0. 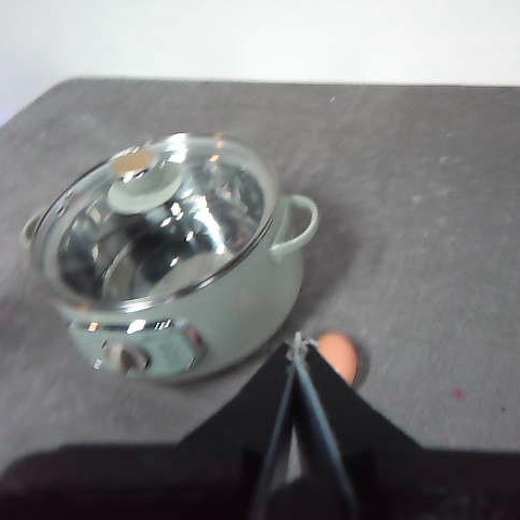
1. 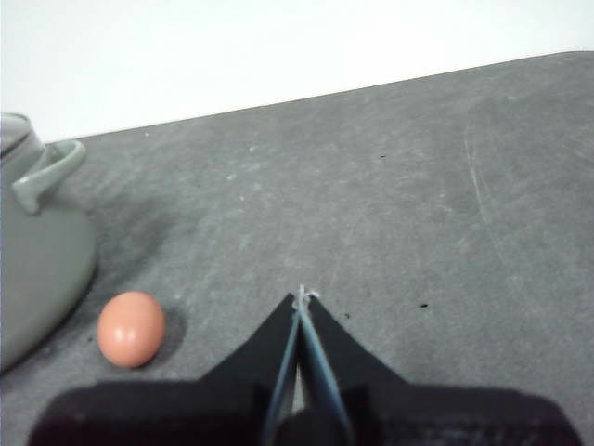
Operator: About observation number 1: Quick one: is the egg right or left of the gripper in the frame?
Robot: left
